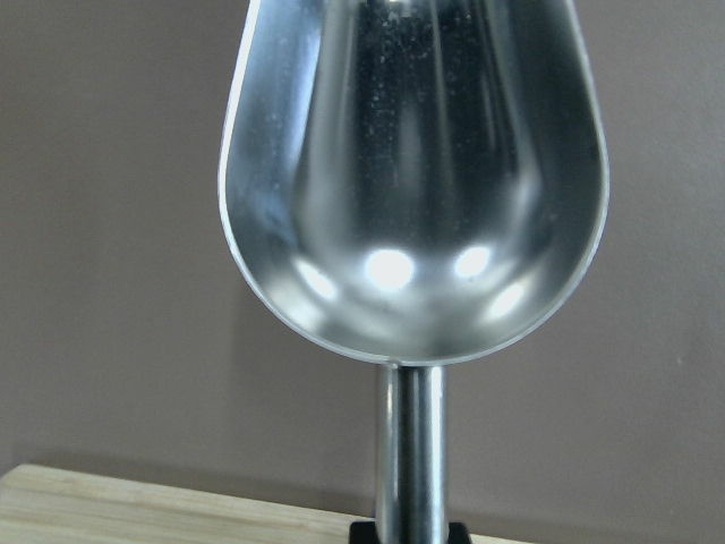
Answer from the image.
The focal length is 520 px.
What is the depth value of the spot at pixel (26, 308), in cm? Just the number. 25.0
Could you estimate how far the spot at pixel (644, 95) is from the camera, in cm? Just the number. 22.8
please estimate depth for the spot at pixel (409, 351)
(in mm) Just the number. 126
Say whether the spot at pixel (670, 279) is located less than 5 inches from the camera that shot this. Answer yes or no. no
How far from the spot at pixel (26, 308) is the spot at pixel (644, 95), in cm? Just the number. 30.0
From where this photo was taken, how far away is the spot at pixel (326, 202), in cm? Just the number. 13.5
